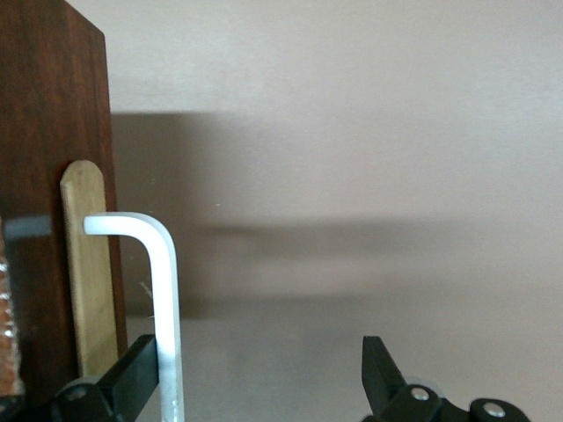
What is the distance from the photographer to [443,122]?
27.1 cm

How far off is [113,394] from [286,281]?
0.616ft

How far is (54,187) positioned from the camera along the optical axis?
127mm

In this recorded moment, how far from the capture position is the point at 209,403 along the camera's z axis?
30.7 cm

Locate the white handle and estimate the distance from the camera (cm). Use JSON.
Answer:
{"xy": [164, 298], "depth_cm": 13.7}

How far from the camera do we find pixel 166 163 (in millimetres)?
272

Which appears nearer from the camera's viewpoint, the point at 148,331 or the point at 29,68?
the point at 29,68

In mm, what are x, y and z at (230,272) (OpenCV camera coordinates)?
(-45, 48, 288)

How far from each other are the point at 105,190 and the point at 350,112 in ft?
0.617

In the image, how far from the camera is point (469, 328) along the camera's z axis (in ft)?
0.984

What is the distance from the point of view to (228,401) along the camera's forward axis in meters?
0.307

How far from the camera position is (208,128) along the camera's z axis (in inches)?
10.59

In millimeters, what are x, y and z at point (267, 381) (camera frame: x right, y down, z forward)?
(-15, 150, 305)

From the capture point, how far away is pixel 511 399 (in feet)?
1.017

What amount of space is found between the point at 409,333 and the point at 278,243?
0.466 ft

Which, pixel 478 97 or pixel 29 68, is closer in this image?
pixel 29 68

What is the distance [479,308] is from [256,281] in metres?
0.197

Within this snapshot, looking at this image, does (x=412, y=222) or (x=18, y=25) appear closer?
(x=18, y=25)
